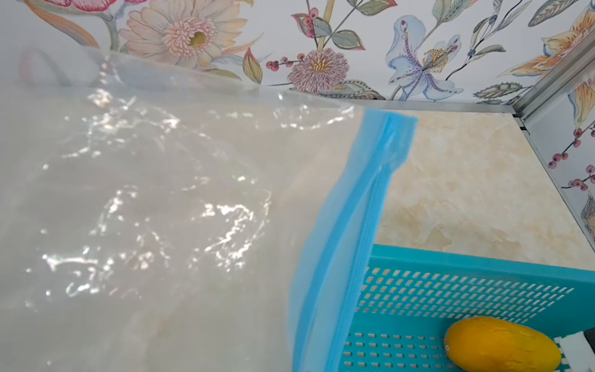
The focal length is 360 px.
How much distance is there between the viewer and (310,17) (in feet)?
1.452

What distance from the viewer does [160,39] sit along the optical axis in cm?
41.4

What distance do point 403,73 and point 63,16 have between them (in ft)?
1.493

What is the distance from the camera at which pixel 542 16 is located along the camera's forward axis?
0.545m

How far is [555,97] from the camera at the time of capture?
688mm

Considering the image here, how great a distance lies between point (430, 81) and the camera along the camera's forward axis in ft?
1.987

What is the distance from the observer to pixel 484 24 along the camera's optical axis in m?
0.529

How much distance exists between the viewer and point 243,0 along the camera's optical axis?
0.402 meters

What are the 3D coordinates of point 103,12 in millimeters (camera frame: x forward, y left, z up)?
(374, 201, 168)

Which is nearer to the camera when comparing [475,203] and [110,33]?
[110,33]

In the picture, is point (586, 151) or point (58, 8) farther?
point (586, 151)

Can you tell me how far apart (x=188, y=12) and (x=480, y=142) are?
48.8cm

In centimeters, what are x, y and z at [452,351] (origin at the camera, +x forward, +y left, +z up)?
(37.2, -16.2, -16.2)

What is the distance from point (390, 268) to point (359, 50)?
0.302m

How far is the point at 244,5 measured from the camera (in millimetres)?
407

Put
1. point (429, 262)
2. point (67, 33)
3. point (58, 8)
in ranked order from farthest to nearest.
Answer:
1. point (67, 33)
2. point (58, 8)
3. point (429, 262)

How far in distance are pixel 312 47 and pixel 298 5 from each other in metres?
0.065

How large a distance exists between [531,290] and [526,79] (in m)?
0.449

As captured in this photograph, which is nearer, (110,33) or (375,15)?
(110,33)

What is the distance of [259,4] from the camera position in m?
0.411

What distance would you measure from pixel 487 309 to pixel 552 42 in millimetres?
457

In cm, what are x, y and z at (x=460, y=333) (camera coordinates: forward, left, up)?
(37.1, -17.0, -14.4)

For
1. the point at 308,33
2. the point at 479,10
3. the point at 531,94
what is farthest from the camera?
the point at 531,94
